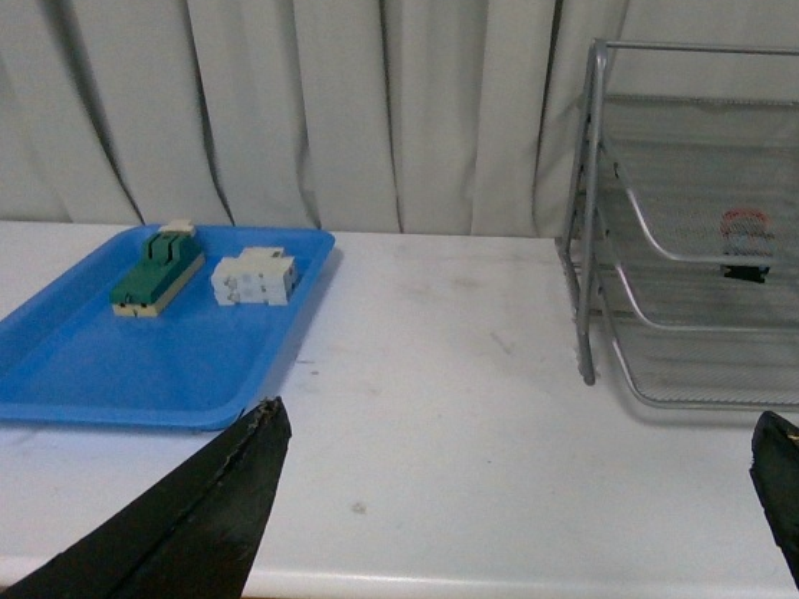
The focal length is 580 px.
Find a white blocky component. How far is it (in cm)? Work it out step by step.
Pixel: (260, 276)
Edges: (211, 277), (296, 275)
Span in the image = sqrt((296 - 211)^2 + (277 - 275)^2) = 85 px
Actual span: about 8.5 cm
Depth = focal length * actual span / span in the image = 580 * 8.5 / 85 = 58.0 cm
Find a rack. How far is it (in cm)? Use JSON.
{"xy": [713, 244], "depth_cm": 39.1}
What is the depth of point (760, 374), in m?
0.52
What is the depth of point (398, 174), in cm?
72.1
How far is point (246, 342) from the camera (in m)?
0.55
